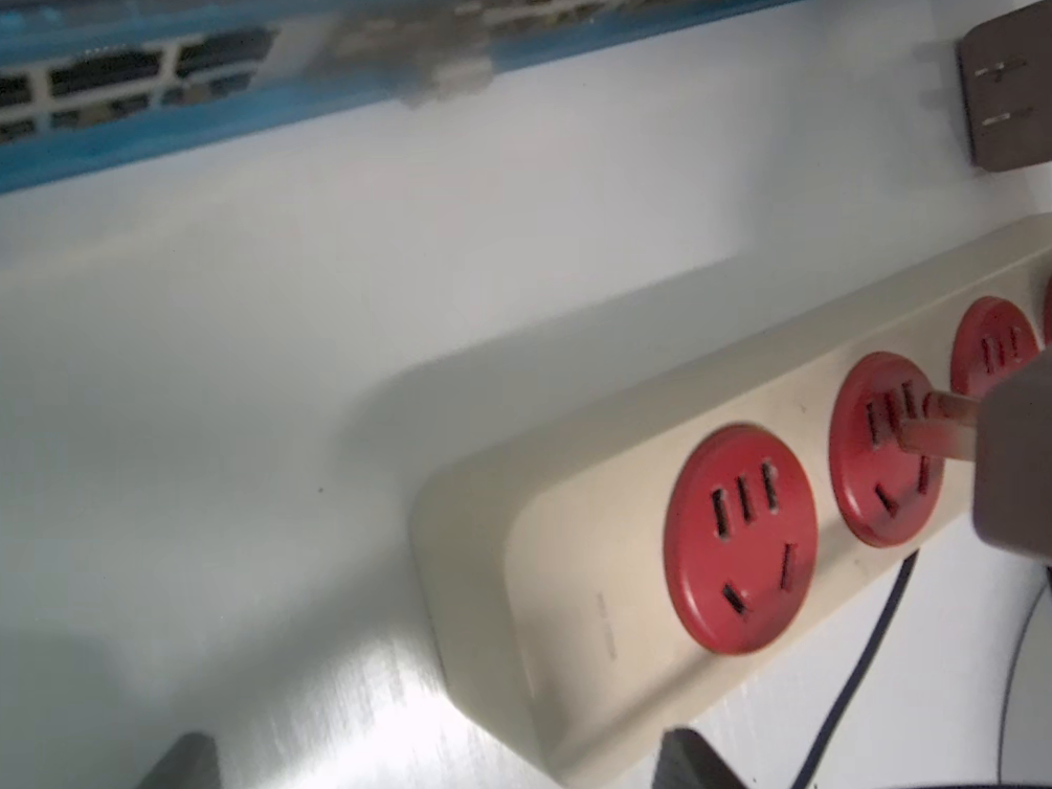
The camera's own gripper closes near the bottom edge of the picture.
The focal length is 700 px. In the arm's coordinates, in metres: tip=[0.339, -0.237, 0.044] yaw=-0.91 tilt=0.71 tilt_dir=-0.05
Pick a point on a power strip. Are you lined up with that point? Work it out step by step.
Power strip: at (575, 593)
Where the gripper would land if lowered straight down: (356, 686)
Offset right in the image ≈ 0.023 m
Offset up in the image ≈ 0.018 m
Image right, in the arm's axes = (cos(yaw), sin(yaw)) = (cos(-0.91), sin(-0.91)) = (0.614, -0.790)
Image up, in the arm's axes = (-sin(yaw), cos(yaw)) = (0.790, 0.614)
Move = offset right * image right + offset up * image up = 0.023 * (0.614, -0.790) + 0.018 * (0.790, 0.614) = (0.028, -0.007) m
New position = tip + move = (0.339, -0.237) + (0.028, -0.007) = (0.367, -0.244) m
Length of the move = sqrt(0.028^2 + (-0.007)^2) = 0.029 m
Lined up (within 0.02 m)? 0.029 >= 0.02, so no
